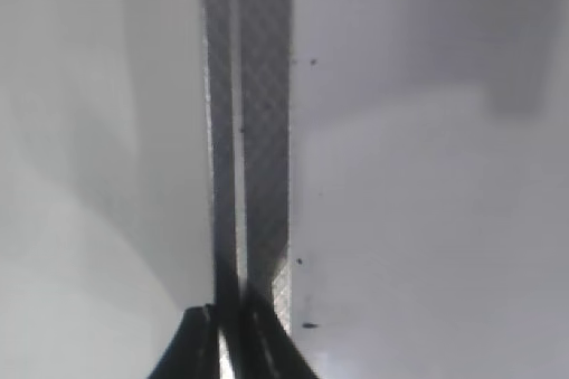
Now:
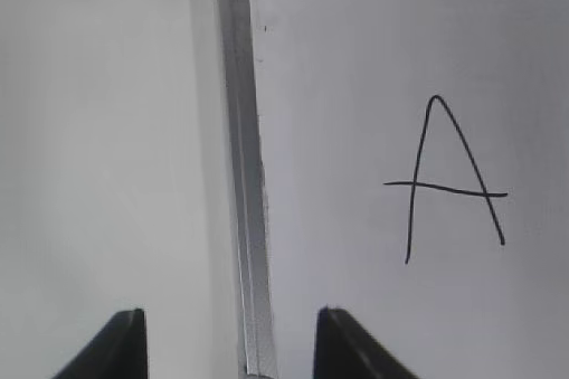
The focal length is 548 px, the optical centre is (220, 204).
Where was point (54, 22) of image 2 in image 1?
out of view
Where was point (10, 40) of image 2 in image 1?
out of view
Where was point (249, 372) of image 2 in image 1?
out of view
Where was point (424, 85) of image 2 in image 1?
out of view
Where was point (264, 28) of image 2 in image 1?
[324, 302]
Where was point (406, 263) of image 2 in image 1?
out of view
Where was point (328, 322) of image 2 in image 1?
on the gripper
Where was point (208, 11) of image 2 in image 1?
[183, 254]
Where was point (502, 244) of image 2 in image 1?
out of view
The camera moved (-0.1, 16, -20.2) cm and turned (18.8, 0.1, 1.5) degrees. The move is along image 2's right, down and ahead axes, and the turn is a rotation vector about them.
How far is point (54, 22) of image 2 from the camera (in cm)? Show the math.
Match in image 1: out of view, so can't triangulate
Estimated depth ≈ 31.3 cm
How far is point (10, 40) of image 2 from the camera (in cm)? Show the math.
Match in image 1: out of view, so can't triangulate
Estimated depth ≈ 31.3 cm
